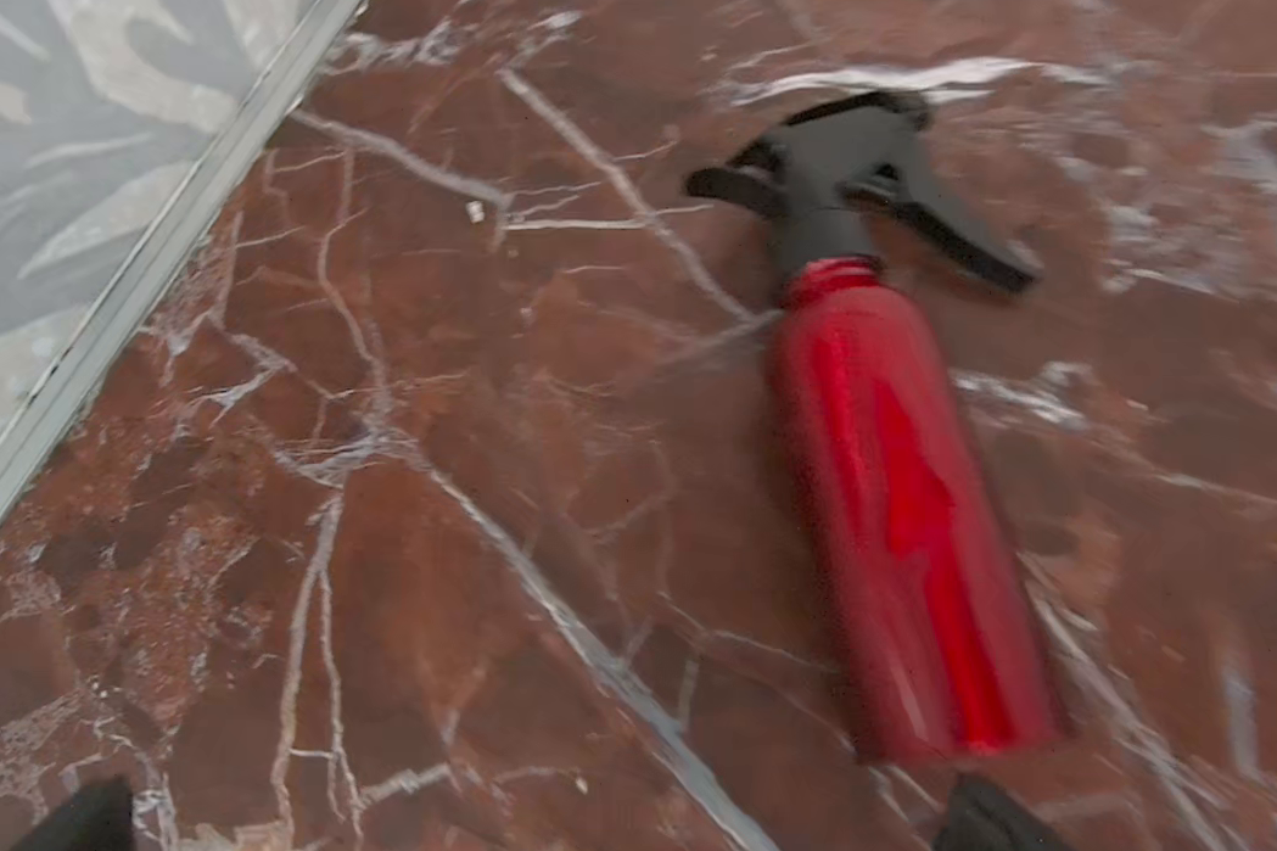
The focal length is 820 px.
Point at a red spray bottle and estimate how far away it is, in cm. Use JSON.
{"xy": [947, 673], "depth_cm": 17.7}
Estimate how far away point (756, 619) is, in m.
0.230
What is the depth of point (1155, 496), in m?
0.226
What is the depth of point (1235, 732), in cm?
20.1
